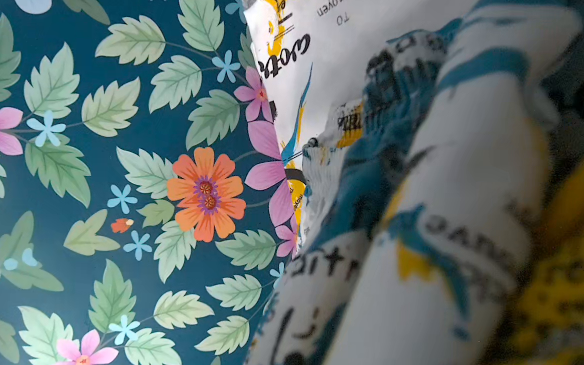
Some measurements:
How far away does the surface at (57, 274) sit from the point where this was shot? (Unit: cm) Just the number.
33.2
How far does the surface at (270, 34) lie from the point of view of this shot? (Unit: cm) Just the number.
23.9
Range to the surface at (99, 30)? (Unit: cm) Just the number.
34.7
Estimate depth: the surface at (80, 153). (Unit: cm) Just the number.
34.1
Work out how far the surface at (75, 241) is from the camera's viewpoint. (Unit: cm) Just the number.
33.9
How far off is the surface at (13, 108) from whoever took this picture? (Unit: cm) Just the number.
31.4
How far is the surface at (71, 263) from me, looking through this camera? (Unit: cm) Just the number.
33.8
